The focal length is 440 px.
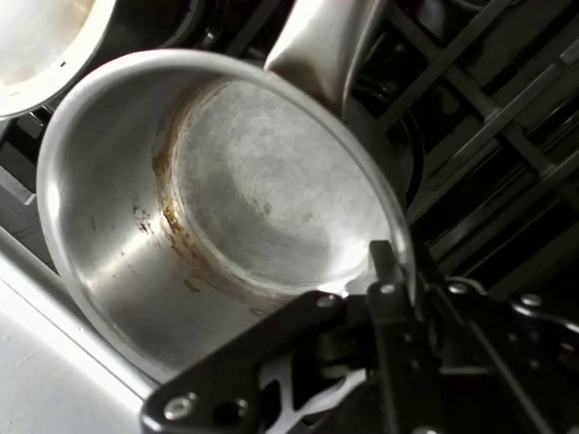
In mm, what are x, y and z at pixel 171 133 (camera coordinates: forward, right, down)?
(213, -55, -39)

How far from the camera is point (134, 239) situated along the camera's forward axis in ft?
0.727

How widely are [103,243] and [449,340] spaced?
161 mm

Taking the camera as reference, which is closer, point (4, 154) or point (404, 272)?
point (404, 272)

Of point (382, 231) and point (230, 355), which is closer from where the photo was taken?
point (230, 355)

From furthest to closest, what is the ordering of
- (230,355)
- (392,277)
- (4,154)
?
(4,154), (392,277), (230,355)

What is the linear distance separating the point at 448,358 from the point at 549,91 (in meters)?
0.215

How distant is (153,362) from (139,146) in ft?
0.322

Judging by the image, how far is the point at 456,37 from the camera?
0.256 meters

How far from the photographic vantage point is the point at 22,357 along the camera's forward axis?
1.274 feet

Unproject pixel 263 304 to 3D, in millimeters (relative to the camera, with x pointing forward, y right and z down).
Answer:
(235, -14, 46)

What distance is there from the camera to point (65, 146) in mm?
176

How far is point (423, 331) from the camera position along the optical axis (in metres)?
0.099

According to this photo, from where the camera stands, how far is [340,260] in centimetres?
22.5

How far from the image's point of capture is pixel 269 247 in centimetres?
23.5

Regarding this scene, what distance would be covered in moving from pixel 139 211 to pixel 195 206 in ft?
0.088

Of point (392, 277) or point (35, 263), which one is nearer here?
point (392, 277)

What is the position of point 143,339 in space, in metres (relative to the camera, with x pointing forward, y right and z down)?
(0.209, -0.067, 0.057)

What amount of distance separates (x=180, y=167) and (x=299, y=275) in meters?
0.082

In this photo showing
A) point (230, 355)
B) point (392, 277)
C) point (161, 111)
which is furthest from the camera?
point (161, 111)

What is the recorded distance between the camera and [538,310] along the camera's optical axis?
0.111m

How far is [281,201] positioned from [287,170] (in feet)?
0.056

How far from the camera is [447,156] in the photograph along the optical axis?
0.284 m
